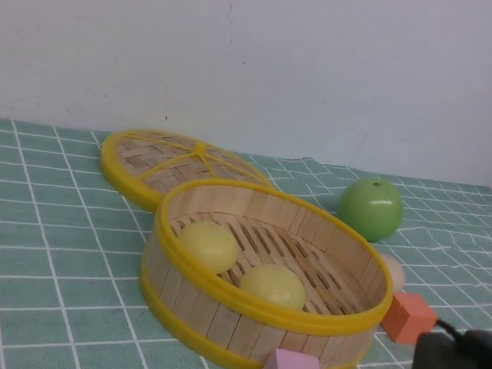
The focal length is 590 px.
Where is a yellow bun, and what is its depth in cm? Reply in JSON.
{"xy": [208, 241], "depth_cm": 49.5}
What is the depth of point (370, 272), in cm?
57.2
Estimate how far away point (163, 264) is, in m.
0.472
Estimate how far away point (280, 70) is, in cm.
83.1
